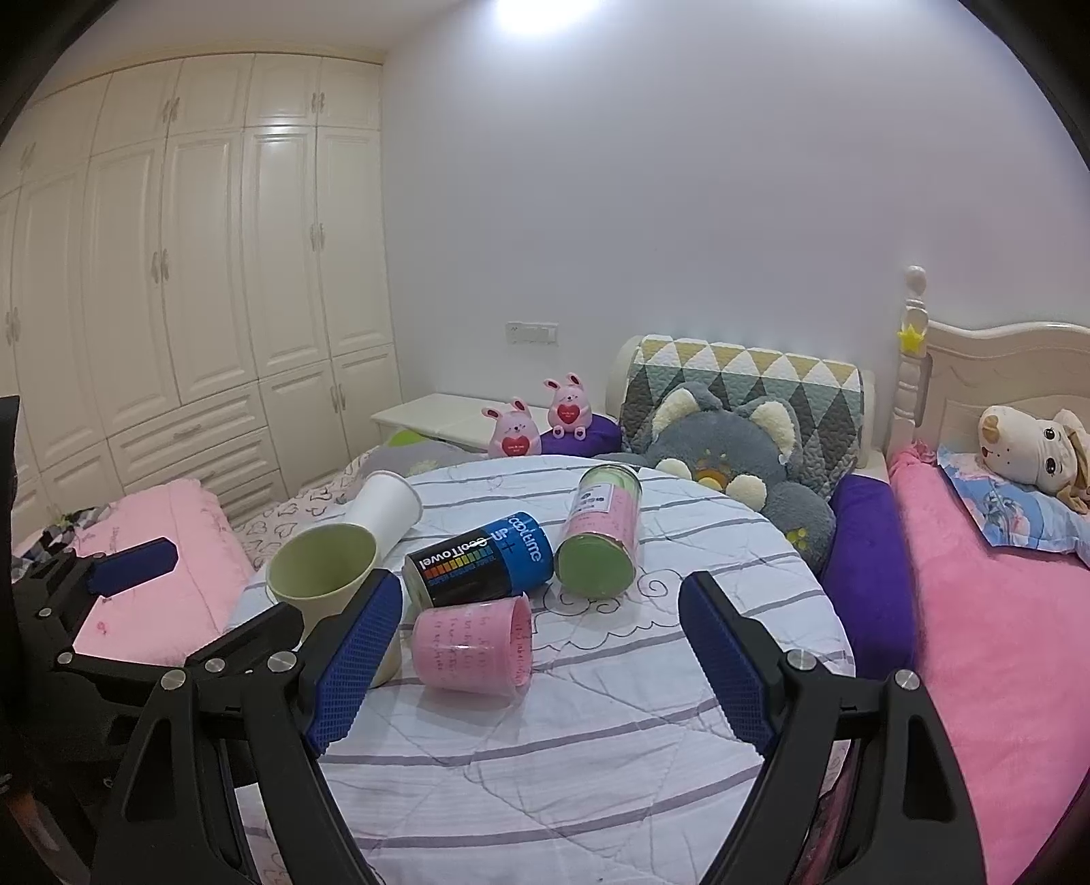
what depth is the blue-black CoolTowel can at
Reply in plain English.
=> Somewhere near 311 millimeters.
Planning a pinch grasp on the green lid located at <596, 566>: how wide is it? Reply in plain English.
=> About 59 millimeters across.
How far away from the viewer does the pink cup sit? Reply in plain English.
=> The pink cup sits about 230 millimeters away.
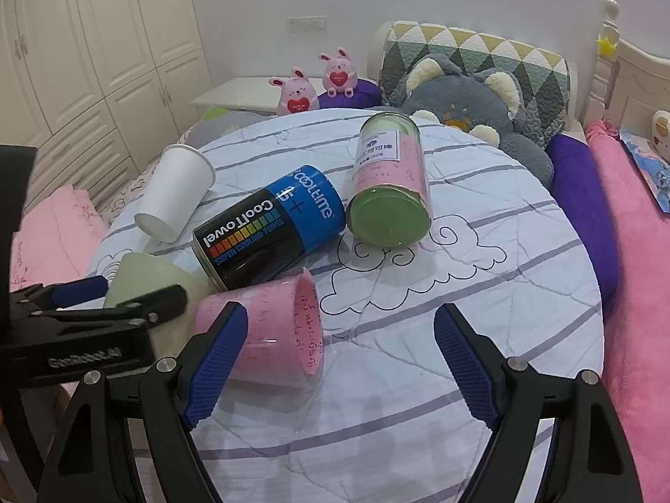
what depth is the green lid located at <386, 216> at
Reply in plain English.
=> Somewhere near 206 millimeters.
Planning a pinch grasp on the blue-black CoolTowel can: how wide is it? Reply in plain English.
=> About 59 millimeters across.
How far away from the viewer does the blue-black CoolTowel can sit? Reply in plain English.
=> The blue-black CoolTowel can sits about 184 millimeters away.
